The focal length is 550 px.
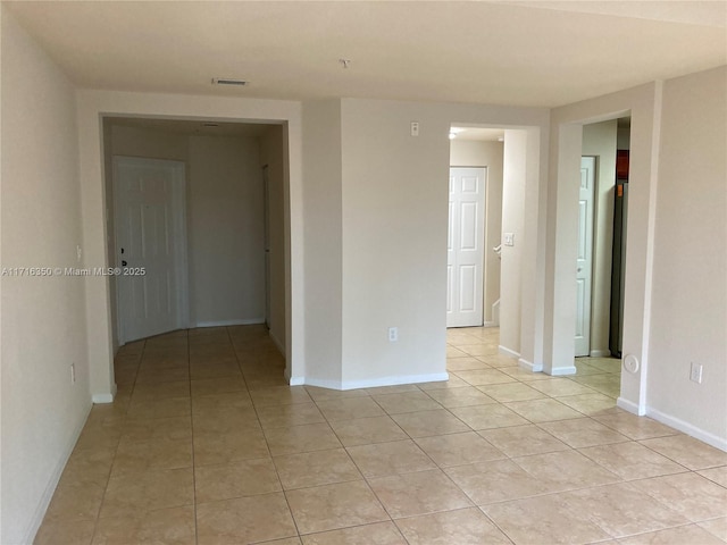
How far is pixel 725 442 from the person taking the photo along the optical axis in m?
3.24

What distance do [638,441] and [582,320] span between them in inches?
81.0

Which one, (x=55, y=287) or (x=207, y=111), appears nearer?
(x=55, y=287)

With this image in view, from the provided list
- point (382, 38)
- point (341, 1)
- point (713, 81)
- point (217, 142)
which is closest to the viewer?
point (341, 1)

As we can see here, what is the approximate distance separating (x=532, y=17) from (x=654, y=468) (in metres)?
2.42

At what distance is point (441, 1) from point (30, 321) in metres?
2.20

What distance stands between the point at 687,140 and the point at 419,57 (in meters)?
1.79

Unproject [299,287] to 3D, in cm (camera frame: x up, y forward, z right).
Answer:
(-12, 443, -51)

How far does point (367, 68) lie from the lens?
3.21 m

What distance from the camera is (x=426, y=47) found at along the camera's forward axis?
2758 millimetres

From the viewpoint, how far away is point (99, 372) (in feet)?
13.2

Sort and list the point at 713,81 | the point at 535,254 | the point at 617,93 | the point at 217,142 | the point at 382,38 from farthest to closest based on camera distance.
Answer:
1. the point at 217,142
2. the point at 535,254
3. the point at 617,93
4. the point at 713,81
5. the point at 382,38

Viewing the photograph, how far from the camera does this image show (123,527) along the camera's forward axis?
2.45 meters

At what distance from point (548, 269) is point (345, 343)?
6.08 feet

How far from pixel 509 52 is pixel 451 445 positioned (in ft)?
7.34

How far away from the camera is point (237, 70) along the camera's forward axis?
328 centimetres

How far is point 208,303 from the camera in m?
6.87

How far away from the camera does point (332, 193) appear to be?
4223 mm

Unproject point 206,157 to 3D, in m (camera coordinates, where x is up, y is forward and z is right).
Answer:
(1.39, 6.67, -1.89)

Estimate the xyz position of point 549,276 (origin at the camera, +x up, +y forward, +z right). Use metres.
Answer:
(-0.03, 4.72, 1.58)

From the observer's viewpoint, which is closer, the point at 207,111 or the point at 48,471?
the point at 48,471

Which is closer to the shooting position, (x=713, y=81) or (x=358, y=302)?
(x=713, y=81)

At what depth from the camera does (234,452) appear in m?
3.22
